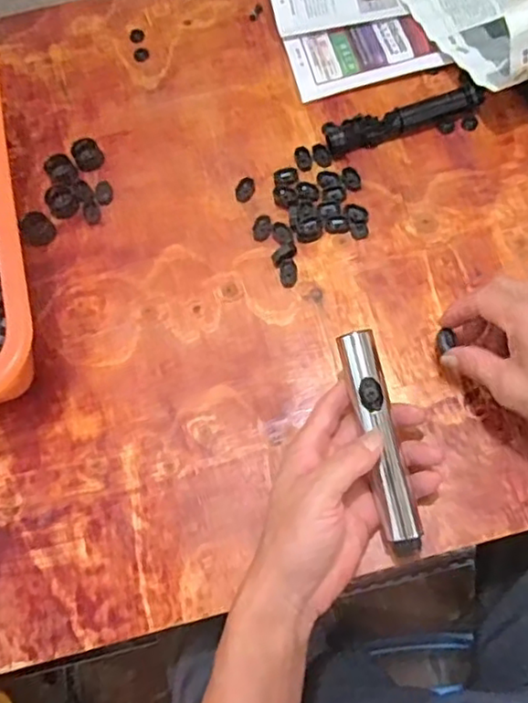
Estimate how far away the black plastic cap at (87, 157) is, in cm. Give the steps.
Endpoints: (87, 137), (87, 172)
True size ≈ 3.1 cm
Apparent size = 172 − 137 = 35 px
Focal length ≈ 630 px
Distance from the camera = focal length × true size / apparent size = 630 × 3.1 / 35 = 55.8 cm
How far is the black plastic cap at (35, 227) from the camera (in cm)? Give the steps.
Endpoints: (20, 229), (56, 230)
True size ≈ 3.2 cm
Apparent size = √((56 − 20)² + (230 − 229)²) = 36 px
Distance from the camera = focal length × true size / apparent size = 630 × 3.2 / 36 = 56.0 cm
